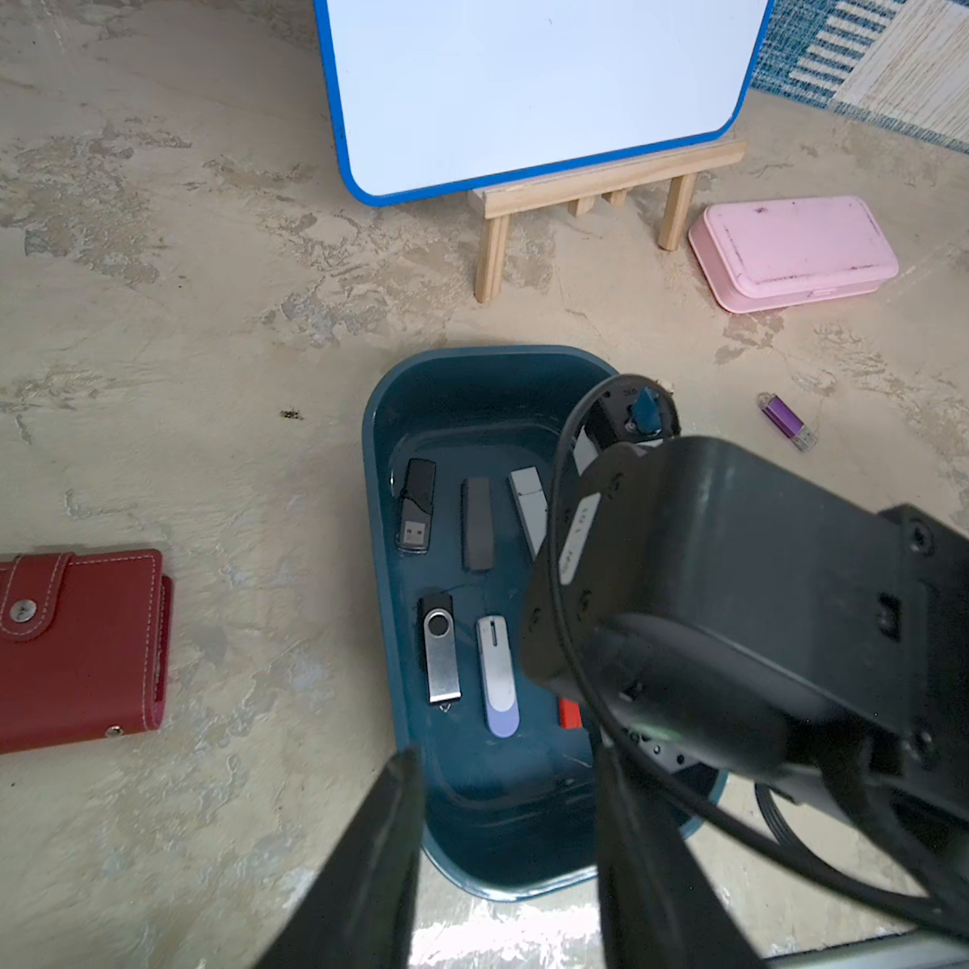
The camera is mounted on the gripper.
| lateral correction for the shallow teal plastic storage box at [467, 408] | Left |
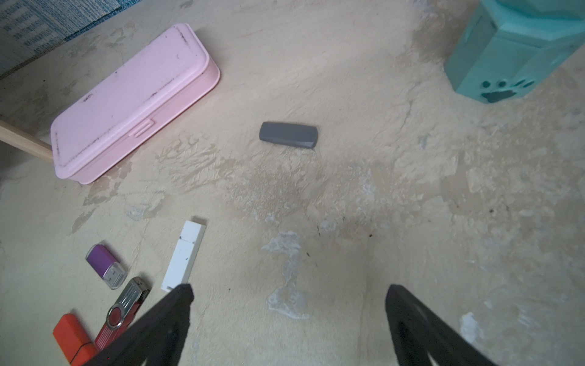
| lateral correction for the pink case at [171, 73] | Left |
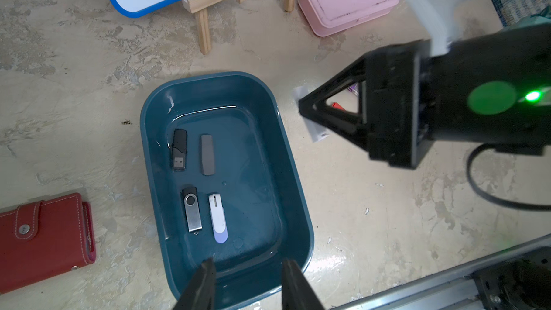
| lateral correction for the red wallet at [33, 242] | Left |
